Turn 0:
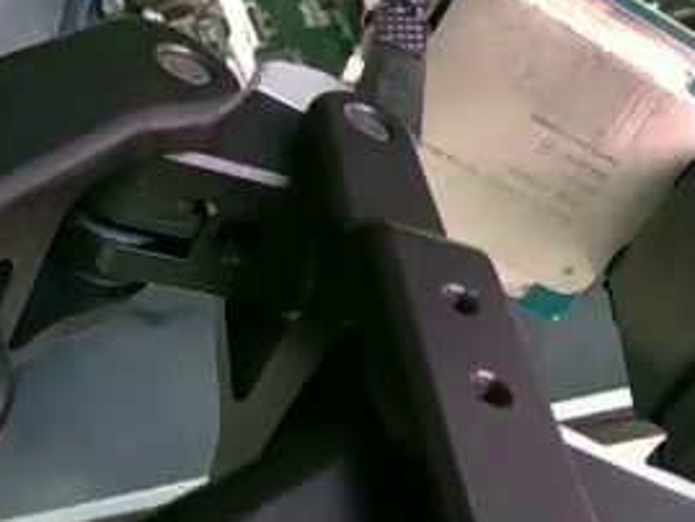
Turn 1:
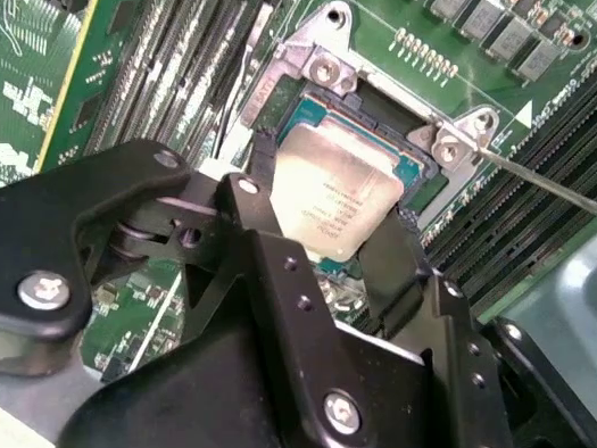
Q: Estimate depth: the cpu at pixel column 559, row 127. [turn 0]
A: It's roughly 13.9 cm from the lens.
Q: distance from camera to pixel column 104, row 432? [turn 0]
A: I'd say 35.4 cm.
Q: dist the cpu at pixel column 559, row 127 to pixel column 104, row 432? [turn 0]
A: Best guess: 25.3 cm.
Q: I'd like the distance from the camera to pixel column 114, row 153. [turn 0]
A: Around 9.4 cm.
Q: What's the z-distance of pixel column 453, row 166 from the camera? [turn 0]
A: That's 14.3 cm.
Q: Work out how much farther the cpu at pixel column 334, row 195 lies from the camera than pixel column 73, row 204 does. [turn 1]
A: The cpu at pixel column 334, row 195 is farther by 7.0 cm.
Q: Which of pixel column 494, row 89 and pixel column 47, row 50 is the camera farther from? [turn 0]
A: Pixel column 494, row 89, I'd say.
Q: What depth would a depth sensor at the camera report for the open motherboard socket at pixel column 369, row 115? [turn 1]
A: I'd say 14.1 cm.
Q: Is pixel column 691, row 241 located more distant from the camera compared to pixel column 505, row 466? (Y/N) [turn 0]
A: Y
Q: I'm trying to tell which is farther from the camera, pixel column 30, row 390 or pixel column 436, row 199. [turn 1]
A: pixel column 436, row 199
